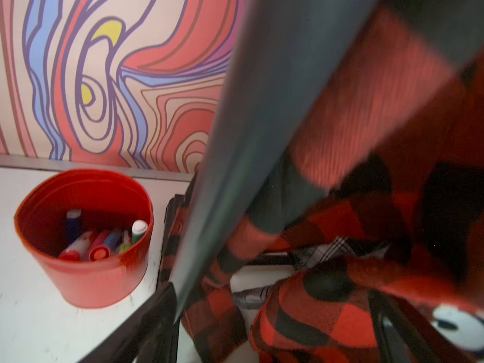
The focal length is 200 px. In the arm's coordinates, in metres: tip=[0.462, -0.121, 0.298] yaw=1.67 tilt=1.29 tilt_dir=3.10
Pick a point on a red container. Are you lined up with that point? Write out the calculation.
Red container: at (112, 199)
Going straight down, the gripper lands at: (171, 360)
Error right in the image ≈ -0.132 m
Error up in the image ≈ 0.138 m
Image right, in the arm's axes = (cos(yaw), sin(yaw)) = (cos(1.67), sin(1.67)) = (-0.099, 0.995)
Image up, in the arm's axes = (-sin(yaw), cos(yaw)) = (-0.995, -0.099)
Move = error right × image right + error up × image up = -0.132 × (-0.099, 0.995) + 0.138 × (-0.995, -0.099) = (-0.124, -0.145) m
Target = tip + move = (0.462, -0.121) + (-0.124, -0.145) = (0.338, -0.266) m
Length of the move = √((-0.124)² + (-0.145)²) = 0.191 m
Lined up (within 0.02 m)? 0.191 ≥ 0.02, so no
